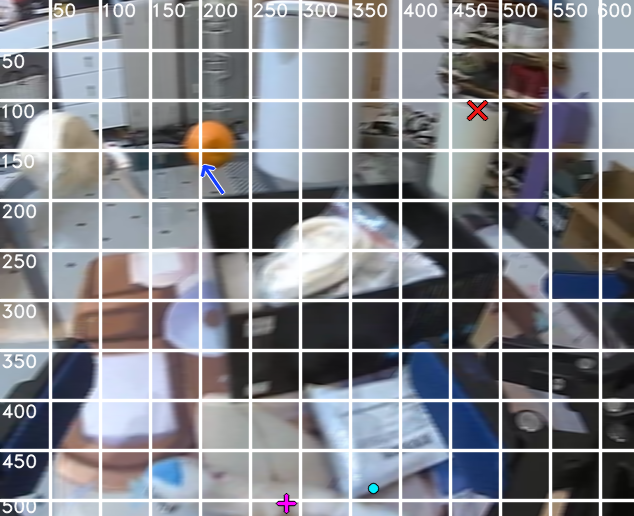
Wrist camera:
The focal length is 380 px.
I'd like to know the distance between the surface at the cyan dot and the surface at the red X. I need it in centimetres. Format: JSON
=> {"value_cm": 37.4}
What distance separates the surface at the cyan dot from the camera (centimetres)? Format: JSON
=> {"value_cm": 15.6}
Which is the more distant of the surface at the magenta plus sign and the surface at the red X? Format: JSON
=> {"value": "surface at the red X"}
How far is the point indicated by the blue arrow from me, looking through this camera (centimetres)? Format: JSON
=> {"value_cm": 44.5}
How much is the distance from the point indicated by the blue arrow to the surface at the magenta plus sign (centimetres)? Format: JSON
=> {"value_cm": 40.3}
